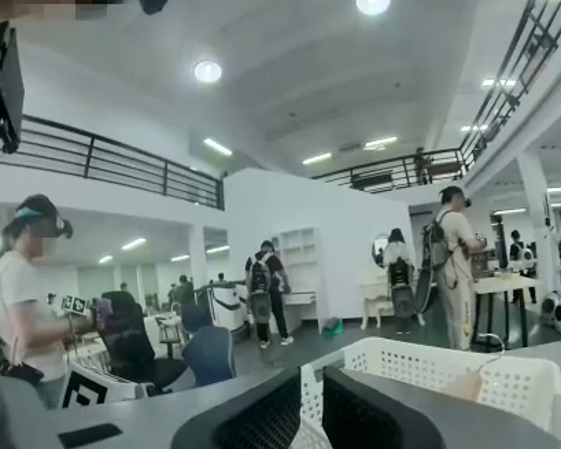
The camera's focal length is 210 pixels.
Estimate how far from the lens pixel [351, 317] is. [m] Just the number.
3.26
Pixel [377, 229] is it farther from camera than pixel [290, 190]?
no
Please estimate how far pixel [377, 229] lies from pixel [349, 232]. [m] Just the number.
0.51
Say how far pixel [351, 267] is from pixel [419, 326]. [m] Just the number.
1.50
